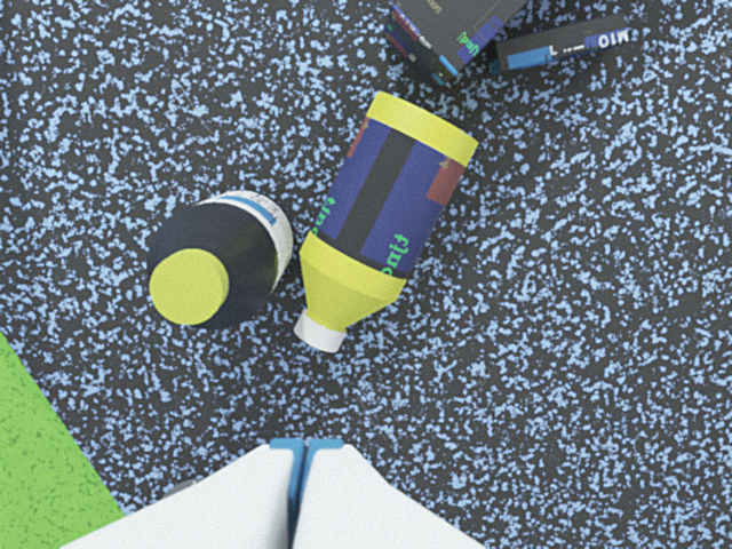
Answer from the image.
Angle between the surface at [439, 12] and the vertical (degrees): 90 deg
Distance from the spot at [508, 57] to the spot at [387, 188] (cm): 11 cm
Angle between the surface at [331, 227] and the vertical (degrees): 45 deg
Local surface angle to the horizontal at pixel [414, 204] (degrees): 22 deg
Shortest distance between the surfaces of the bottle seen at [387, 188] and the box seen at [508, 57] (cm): 4 cm
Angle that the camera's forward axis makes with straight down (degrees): 11 deg
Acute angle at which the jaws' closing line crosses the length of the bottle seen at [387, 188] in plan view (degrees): 64 deg
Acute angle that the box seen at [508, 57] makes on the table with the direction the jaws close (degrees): 13 deg
